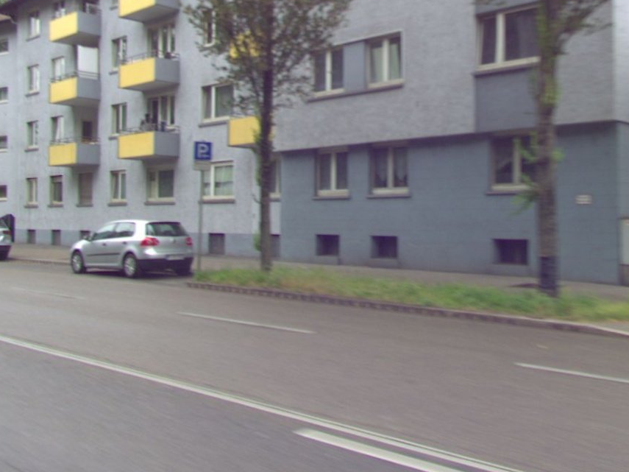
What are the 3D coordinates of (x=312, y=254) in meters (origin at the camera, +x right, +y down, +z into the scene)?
(-0.04, 0.51, 21.17)

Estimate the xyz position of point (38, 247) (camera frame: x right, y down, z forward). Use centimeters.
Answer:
(-1317, 46, 3641)

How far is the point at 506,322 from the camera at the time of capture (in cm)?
1083

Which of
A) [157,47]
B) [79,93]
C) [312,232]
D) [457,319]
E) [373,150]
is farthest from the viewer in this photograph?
[79,93]

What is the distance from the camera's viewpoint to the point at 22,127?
37696 millimetres

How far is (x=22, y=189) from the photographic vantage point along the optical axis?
37605mm

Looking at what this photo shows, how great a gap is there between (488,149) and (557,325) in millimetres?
6965

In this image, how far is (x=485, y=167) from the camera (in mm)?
16837

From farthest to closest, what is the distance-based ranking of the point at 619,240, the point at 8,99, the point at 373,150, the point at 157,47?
the point at 8,99 > the point at 157,47 > the point at 373,150 > the point at 619,240

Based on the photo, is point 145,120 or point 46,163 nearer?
point 145,120

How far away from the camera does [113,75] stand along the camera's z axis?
31.6m

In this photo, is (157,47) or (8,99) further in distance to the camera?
(8,99)

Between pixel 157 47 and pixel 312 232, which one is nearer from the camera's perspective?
pixel 312 232

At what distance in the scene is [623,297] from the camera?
13.4m

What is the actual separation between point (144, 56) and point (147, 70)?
7.72 feet

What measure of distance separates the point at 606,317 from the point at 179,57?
2110 cm

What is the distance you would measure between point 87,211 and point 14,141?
35.3 feet

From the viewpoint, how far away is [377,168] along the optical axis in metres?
19.5

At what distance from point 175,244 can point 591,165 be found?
411 inches

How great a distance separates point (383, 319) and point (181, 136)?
1743 centimetres

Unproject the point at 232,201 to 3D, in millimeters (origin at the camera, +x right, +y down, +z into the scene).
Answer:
(-2832, -1177, 25748)

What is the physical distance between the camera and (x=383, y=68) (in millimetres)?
18918

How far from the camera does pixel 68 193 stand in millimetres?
34168
